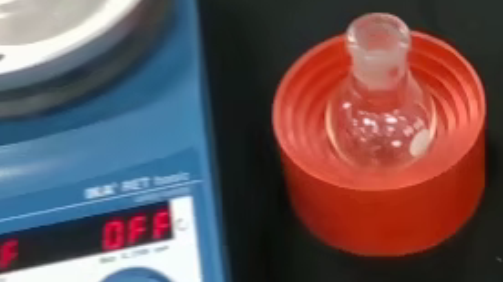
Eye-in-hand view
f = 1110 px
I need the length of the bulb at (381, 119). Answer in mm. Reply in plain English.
The longest visible dimension of the bulb at (381, 119) is 69 mm.
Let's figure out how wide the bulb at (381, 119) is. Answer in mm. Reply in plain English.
To grasp the bulb at (381, 119), the gripper must open about 39 mm.
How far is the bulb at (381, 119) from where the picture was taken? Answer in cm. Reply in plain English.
Along the camera's viewing axis, the bulb at (381, 119) is 48.2 cm out.
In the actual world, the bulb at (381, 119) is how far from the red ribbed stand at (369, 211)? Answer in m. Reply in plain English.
The straight-line distance between the bulb at (381, 119) and the red ribbed stand at (369, 211) is 0.040 m.
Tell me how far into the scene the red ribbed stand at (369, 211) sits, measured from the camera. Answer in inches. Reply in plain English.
Along the camera's viewing axis, the red ribbed stand at (369, 211) is 18.5 in out.
